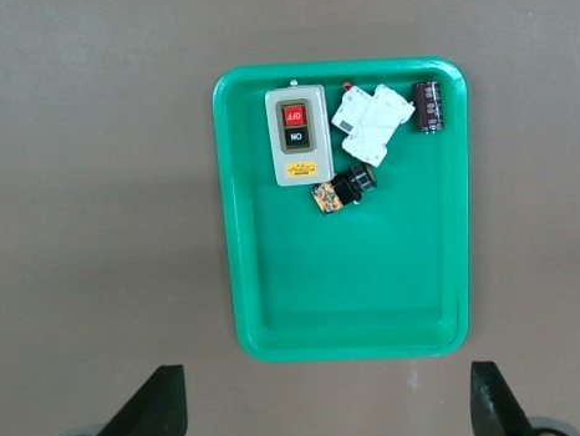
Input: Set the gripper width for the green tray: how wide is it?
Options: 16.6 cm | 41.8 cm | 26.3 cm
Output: 26.3 cm
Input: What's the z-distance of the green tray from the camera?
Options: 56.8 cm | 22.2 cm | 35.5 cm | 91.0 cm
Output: 56.8 cm
